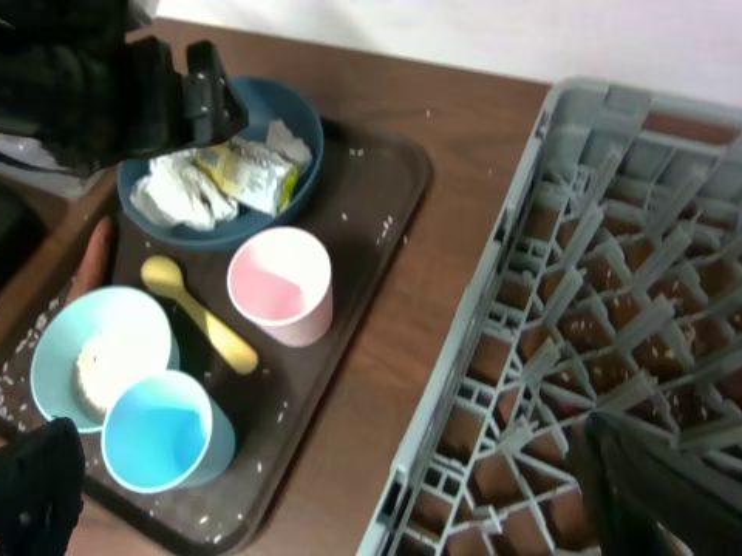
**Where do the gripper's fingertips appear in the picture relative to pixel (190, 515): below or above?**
above

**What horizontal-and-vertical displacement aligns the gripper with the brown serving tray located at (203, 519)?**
0.09 m left and 0.25 m down

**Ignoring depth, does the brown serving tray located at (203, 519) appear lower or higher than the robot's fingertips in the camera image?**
lower

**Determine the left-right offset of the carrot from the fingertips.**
0.22 m left

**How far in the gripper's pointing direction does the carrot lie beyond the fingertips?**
~0.35 m

